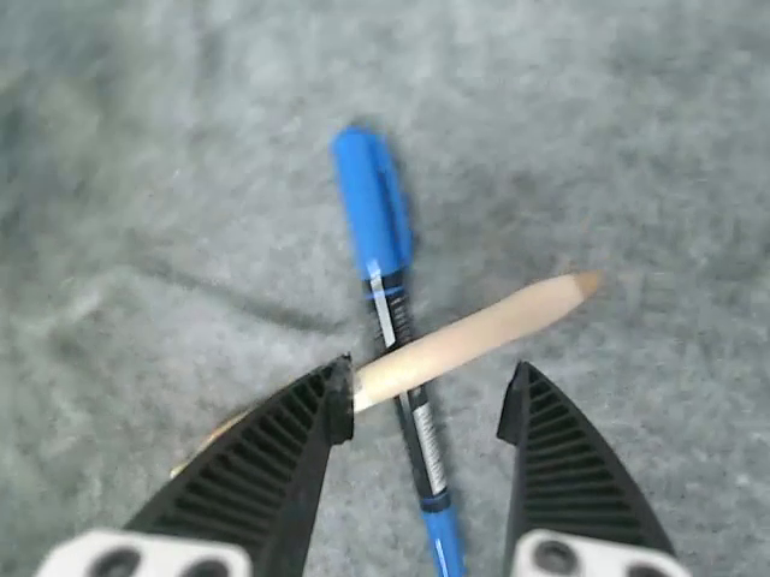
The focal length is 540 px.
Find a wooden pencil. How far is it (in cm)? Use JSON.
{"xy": [481, 327], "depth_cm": 14.1}
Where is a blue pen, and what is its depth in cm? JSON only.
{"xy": [374, 222], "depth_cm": 14.8}
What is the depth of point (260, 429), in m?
0.105
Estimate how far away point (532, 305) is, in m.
0.139
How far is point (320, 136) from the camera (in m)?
0.155
